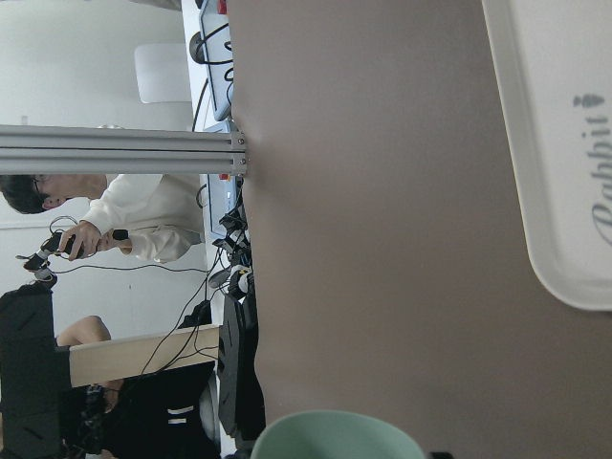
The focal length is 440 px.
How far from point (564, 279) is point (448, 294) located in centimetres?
9.8

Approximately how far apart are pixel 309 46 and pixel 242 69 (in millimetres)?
230

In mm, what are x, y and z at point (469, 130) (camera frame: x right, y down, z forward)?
(119, -74, 324)

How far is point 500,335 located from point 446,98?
0.589ft

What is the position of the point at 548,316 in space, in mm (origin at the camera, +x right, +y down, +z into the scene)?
(152, 53, 280)

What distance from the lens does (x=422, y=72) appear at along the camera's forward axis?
0.36m

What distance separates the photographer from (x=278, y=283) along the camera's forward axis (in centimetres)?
65.0

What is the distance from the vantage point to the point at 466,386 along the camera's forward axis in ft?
1.13

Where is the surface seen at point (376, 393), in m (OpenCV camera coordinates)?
(0.070, 0.163, 0.449)

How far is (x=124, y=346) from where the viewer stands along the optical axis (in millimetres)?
1198

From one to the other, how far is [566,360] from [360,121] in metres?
0.28

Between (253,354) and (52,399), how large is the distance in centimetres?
68.2

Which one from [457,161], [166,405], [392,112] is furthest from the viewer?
[166,405]

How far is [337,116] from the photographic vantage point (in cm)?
48.1

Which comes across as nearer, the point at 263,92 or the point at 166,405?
the point at 263,92

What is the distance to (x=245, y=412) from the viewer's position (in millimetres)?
761

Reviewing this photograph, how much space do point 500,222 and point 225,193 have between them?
869 mm

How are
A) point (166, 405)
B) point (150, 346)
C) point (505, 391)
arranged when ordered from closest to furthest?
point (505, 391), point (150, 346), point (166, 405)

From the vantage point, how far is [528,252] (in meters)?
0.28

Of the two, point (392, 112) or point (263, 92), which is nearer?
point (392, 112)

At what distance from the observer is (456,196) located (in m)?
0.34

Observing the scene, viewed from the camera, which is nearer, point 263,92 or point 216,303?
point 263,92

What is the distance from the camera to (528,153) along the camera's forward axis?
28.1 centimetres
